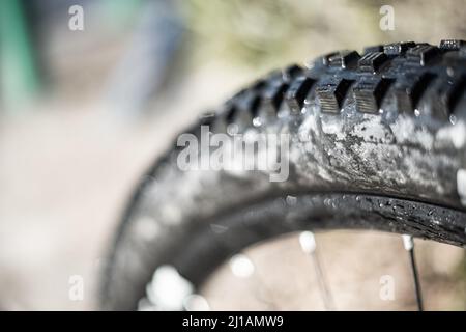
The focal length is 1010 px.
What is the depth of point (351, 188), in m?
0.416
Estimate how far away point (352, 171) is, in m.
0.407
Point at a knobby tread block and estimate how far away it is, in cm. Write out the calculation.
Pixel: (371, 93)
Edges: (357, 110), (383, 78)
Span in pixels = sqrt((383 - 357)**2 + (110 - 78)**2) = 41 px
Real span ~ 1.6 cm
Distance from the camera = focal length * real span / span in pixels = 1010 * 1.6 / 41 = 39.4 cm
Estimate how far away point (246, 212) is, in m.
0.487
